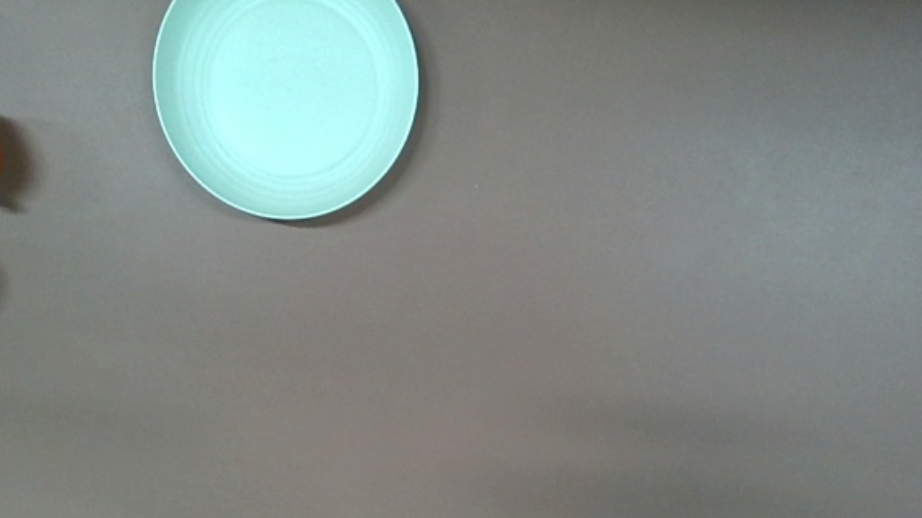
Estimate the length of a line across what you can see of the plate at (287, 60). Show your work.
Real span ≈ 22.7 cm
Edge pixels: (153, 90), (417, 90)
Span in pixels = 417 − 153 = 264 px
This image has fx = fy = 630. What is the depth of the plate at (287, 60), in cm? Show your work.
Depth = focal length × real span / span in pixels = 630 × 22.7 / 264 = 54.2 cm
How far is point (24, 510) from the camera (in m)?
0.632
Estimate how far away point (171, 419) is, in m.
0.609
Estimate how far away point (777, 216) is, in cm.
55.4
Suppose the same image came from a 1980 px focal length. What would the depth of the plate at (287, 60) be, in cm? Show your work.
Depth = focal length × real span / span in pixels = 1980 × 22.7 / 264 = 170.2 cm
